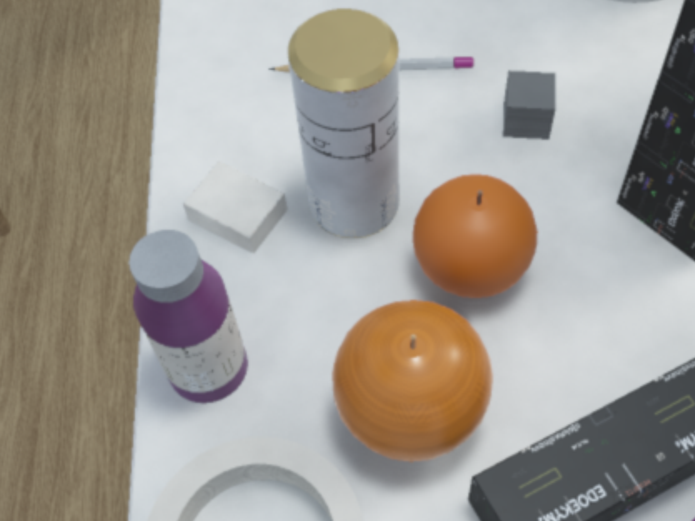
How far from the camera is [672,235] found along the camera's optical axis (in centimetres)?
54.1

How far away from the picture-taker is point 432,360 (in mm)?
439

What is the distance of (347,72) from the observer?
44.9 cm

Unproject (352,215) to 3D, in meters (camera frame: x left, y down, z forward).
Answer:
(-0.003, -0.025, 0.536)

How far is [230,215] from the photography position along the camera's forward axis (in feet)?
1.807

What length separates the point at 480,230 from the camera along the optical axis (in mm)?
488

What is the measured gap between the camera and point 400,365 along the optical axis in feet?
1.438

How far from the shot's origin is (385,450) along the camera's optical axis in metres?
0.453

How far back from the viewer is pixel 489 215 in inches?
19.33

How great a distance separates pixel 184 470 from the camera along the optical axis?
46.8 cm
